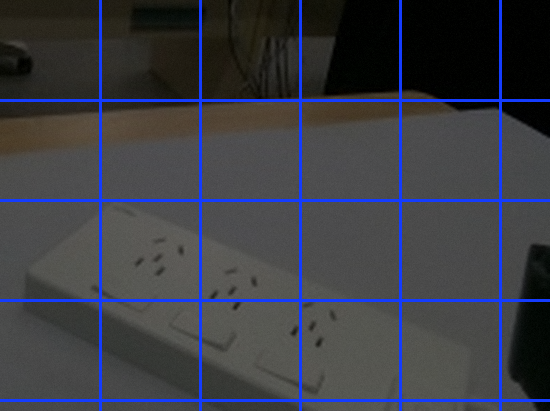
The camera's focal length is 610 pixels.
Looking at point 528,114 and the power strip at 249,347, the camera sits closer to the power strip at 249,347.
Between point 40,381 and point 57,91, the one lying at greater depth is point 57,91.
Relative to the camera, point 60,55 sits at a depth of 2.25 m.
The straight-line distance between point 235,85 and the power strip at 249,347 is 1.64 m.
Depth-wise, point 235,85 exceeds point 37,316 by 1.57 m.
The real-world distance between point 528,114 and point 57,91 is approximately 1.41 m.
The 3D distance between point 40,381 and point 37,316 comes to 0.04 m.
